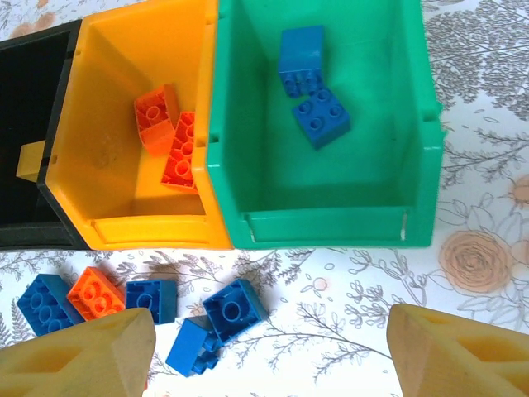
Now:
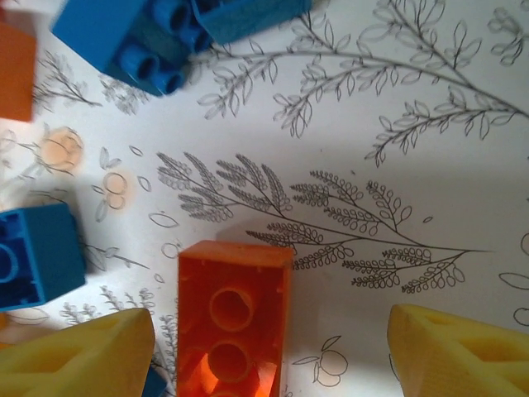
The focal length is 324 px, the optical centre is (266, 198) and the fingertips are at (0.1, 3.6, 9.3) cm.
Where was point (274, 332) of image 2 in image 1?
out of view
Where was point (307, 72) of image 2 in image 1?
[274, 345]
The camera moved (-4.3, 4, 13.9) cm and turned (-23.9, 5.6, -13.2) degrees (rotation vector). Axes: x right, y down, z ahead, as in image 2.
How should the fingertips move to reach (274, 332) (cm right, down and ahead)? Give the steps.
Match in image 1: out of view, so can't triangulate
Depth ≈ 9.7 cm
Right of the camera = (x - centre x) · depth / focal length = (274 - 266) · 9.7 / 324 = 0.2 cm
Down from the camera = (y - centre y) · depth / focal length = (332 - 198) · 9.7 / 324 = 4.0 cm
Offset = (right, down, depth) - fingertips = (0.2, 4.0, 9.7) - (0.1, 3.6, 9.3) = (0.1, 0.4, 0.4) cm
Between the fingers? yes
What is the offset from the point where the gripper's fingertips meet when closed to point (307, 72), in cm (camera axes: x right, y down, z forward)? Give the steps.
Match in image 1: (274, 345)
Lens distortion: small
With the camera's turn undone = (274, 345) rotated by (23.9, -5.6, 13.2) degrees = (227, 197)
Parallax in y = 197 - 72 = 125 px
Pixels from centre = 197 - 198 = -1 px
Depth = (focal length · move down - pixels from centre · move ahead) / parallax = (324 · 4 - (-1) · 13.9) / 125 = (1296 - (-13.9)) / 125 = 1309.9 / 125 = 10.5 cm
Right of the camera = (x - centre x) · depth / focal length = (307 - 266) · 10.5 / 324 = 1.3 cm
Down from the camera = (y - centre y) · depth / focal length = (72 - 198) · 10.5 / 324 = -4.1 cm
Offset = (right, down, depth) - fingertips = (1.3, -4.1, 10.5) - (0.1, 3.6, 9.3) = (1.2, -7.7, 1.2) cm
Between the fingers? no
